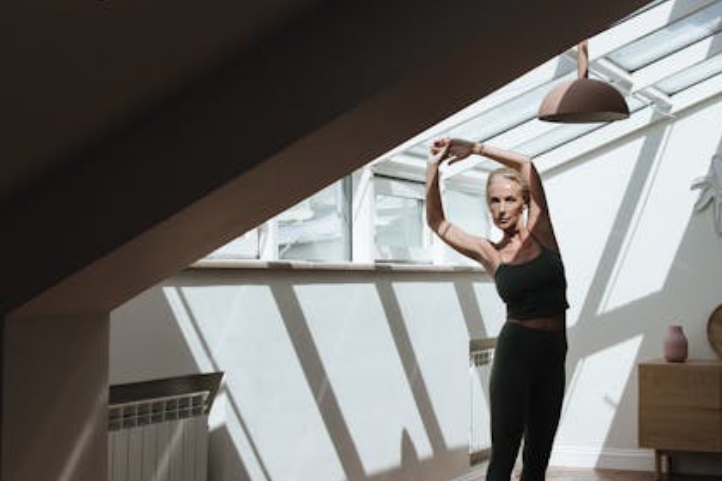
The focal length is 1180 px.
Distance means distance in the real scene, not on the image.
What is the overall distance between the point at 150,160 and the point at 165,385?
6.51 ft

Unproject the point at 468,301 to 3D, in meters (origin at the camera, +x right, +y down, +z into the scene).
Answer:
(0.67, 0.38, 7.33)

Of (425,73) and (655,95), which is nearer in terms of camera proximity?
(425,73)

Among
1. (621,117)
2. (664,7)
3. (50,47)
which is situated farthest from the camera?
(664,7)

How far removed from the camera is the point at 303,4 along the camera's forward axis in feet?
8.55

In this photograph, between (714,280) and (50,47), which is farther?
(714,280)

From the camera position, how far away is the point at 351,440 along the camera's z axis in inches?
230

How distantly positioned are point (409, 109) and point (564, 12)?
426mm

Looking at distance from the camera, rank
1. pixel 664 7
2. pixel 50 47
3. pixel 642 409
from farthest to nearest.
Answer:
pixel 642 409 > pixel 664 7 > pixel 50 47

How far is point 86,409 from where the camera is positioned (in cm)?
327

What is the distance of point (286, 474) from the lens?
526 centimetres

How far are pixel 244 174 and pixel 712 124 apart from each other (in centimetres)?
590

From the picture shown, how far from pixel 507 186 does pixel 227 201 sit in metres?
2.16

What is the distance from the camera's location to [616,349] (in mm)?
8319

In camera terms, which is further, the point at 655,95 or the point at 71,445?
the point at 655,95

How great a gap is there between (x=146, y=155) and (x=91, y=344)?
70 cm

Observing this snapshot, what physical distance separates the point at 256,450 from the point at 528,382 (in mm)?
1195

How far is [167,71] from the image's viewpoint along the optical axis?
2604 mm

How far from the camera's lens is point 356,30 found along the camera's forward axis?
265 cm

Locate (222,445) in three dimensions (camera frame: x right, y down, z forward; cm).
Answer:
(-56, 83, 484)

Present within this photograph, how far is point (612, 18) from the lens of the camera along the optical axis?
2854 millimetres

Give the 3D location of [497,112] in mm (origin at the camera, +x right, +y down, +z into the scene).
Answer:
(814, -763, 6993)

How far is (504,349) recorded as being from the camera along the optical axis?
15.8ft
